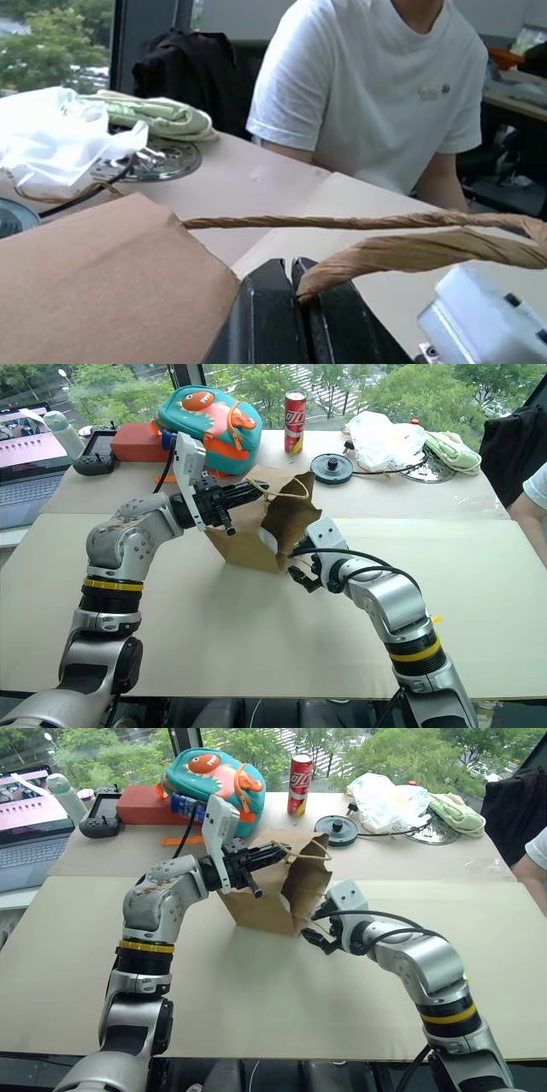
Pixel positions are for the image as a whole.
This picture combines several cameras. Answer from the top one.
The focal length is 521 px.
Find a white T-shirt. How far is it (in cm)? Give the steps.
Location: (379, 78)
Edges: (277, 32), (479, 122)
Span in pixels = sqrt((479 - 277)**2 + (122 - 32)**2) = 221 px
Real span ~ 39.6 cm
Depth = focal length * real span / span in pixels = 521 * 39.6 / 221 = 93.4 cm
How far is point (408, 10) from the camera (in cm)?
83.1
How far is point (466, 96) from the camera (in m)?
0.900
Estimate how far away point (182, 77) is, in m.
0.930
